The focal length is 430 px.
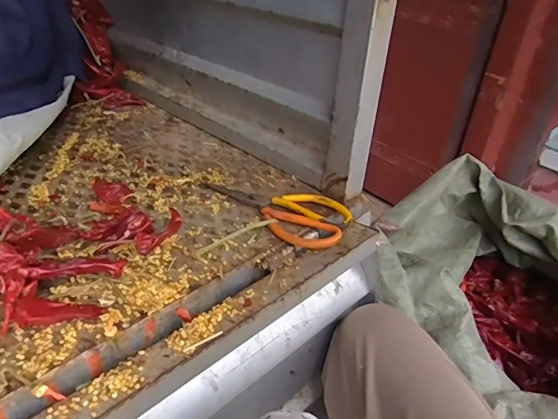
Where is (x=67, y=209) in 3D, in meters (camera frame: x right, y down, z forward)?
(-0.250, 0.000, 0.512)

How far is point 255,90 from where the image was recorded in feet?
2.020

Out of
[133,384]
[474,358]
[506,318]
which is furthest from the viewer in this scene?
[506,318]

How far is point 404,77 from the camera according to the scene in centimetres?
124.5

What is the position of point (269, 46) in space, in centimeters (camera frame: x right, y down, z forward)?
(-1.2, -21.8, 58.2)

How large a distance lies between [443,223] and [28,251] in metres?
0.736

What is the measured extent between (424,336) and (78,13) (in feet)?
2.754

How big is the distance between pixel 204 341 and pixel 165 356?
0.034 m

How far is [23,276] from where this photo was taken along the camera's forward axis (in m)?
0.373

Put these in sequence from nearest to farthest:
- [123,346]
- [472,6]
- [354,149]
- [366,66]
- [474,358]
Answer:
[123,346] → [366,66] → [354,149] → [474,358] → [472,6]

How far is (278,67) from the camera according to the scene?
592mm

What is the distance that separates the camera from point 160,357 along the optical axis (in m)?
0.358

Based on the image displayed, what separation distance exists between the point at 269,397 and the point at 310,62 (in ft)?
1.347

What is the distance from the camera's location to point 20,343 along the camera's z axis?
350 mm

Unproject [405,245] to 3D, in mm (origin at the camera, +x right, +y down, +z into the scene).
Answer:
(246, 70, 840)

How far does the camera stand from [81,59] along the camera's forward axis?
31.66 inches

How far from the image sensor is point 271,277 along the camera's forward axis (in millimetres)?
455

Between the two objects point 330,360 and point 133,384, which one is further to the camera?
point 330,360

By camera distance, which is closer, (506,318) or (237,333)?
(237,333)

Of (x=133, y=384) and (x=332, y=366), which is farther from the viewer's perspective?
(x=332, y=366)

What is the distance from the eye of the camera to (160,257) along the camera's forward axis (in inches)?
17.66

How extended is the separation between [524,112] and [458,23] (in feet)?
0.968

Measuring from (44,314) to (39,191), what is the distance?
24.3 cm
